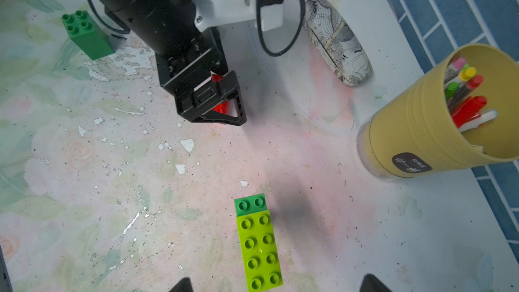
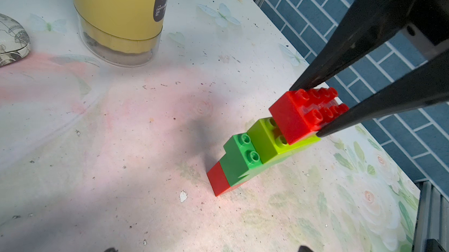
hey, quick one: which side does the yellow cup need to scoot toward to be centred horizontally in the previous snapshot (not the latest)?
left
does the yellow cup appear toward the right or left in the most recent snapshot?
left
